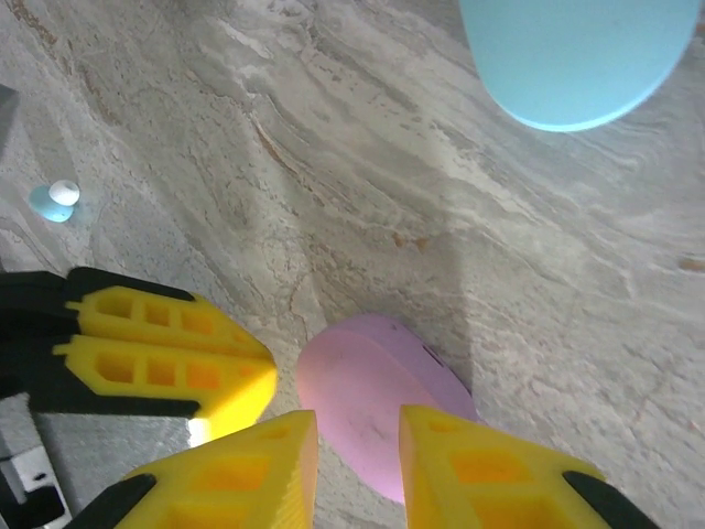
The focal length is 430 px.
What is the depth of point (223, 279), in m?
0.177
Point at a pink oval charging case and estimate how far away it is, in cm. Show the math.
Pixel: (366, 366)
Edges: (332, 445), (429, 348)
Size in pixels = √((429 − 332)² + (445 − 348)²) = 137 px
Physical size ≈ 4.2 cm
Depth = focal length × physical size / size in pixels = 430 × 4.2 / 137 = 13.2 cm
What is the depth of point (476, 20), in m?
0.091
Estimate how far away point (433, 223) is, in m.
0.130
